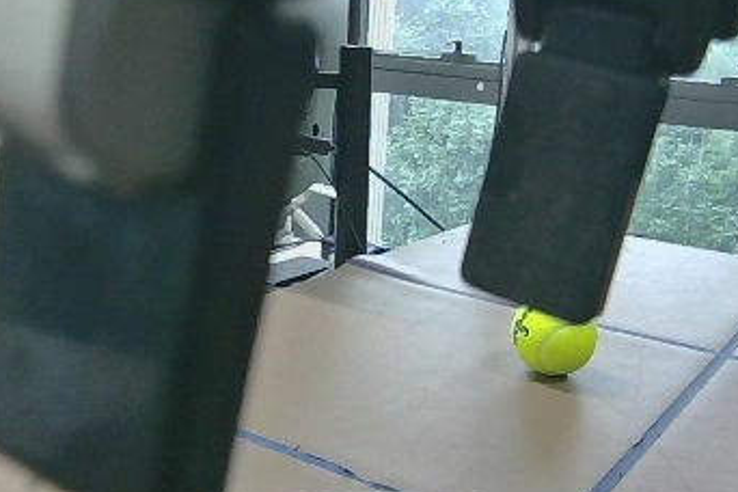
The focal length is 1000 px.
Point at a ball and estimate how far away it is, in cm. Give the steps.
Pixel: (557, 348)
Edge pixels: (512, 336), (593, 352)
Size in pixels = sqrt((593 - 512)**2 + (352 - 336)**2) = 83 px
Real size ~ 6.3 cm
Depth = focal length * real size / size in pixels = 1000 * 6.3 / 83 = 75.9 cm
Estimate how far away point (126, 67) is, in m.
0.09
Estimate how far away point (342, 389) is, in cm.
76.0
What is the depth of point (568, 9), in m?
0.18
